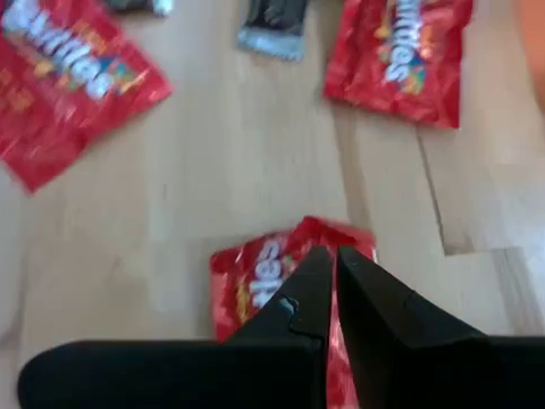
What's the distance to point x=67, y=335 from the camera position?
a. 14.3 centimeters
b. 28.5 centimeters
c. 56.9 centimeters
a
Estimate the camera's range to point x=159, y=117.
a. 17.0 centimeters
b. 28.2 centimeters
a
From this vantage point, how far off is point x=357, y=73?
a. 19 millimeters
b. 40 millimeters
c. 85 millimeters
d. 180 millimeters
d
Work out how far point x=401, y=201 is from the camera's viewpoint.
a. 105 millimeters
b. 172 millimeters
b
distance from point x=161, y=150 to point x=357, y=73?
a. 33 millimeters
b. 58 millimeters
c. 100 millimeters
c
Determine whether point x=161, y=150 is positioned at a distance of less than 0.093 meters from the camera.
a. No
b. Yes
a
